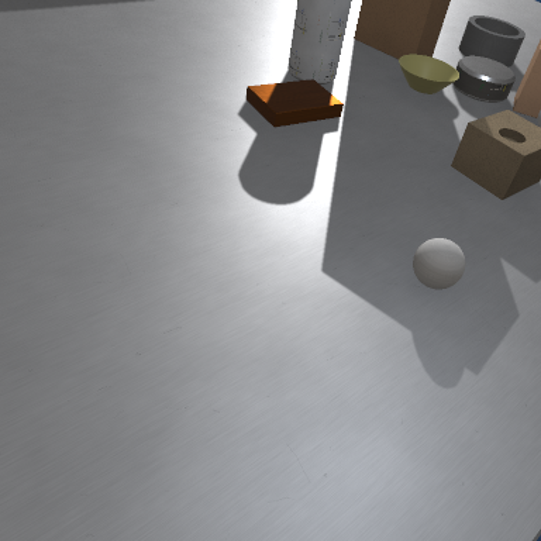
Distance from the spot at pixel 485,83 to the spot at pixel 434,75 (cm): 7.5
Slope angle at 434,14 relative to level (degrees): 89
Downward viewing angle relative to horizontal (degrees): 43
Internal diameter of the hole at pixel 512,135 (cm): 3.0
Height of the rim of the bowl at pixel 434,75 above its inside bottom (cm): 2.6
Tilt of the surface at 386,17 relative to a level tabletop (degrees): 90
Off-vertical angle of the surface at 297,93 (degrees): 90
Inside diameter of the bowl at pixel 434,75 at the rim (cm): 8.4
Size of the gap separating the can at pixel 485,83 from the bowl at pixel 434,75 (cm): 0.8
